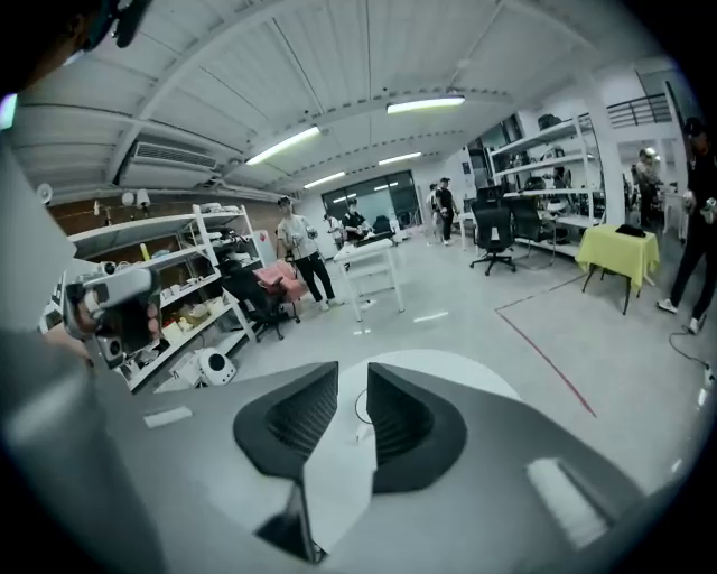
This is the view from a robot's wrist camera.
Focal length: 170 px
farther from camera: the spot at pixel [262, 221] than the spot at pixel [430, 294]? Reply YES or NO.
YES
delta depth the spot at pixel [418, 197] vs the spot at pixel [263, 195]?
Around 1.17 m deeper.
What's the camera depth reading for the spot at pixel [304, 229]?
I'd say 2.24 m.
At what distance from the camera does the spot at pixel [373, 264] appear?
1.89 m, roughly.
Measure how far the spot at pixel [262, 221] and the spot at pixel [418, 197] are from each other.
Best guess: 4.81 m.
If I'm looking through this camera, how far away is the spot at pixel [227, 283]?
Depth: 1.68 m.
